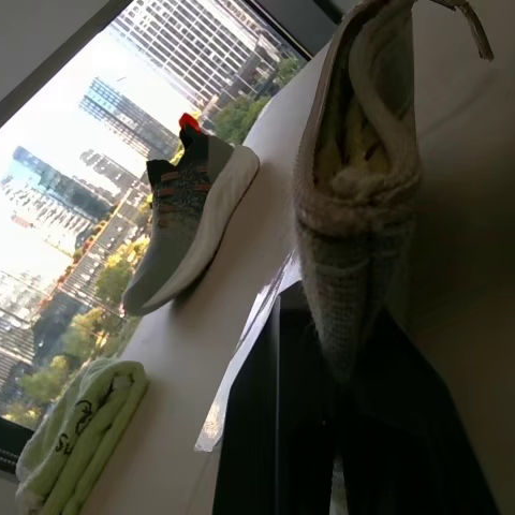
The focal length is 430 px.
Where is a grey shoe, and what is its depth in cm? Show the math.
Pixel: (199, 192)
Edges: (128, 312), (217, 138)
Size in pixels = √((217 − 128)² + (312 − 138)²) = 195 px
True size ≈ 23.0 cm
Distance from the camera = focal length × true size / size in pixels = 430 × 23.0 / 195 = 50.7 cm
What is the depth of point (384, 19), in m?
0.08
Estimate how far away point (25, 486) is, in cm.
33.3
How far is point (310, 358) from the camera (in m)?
0.06
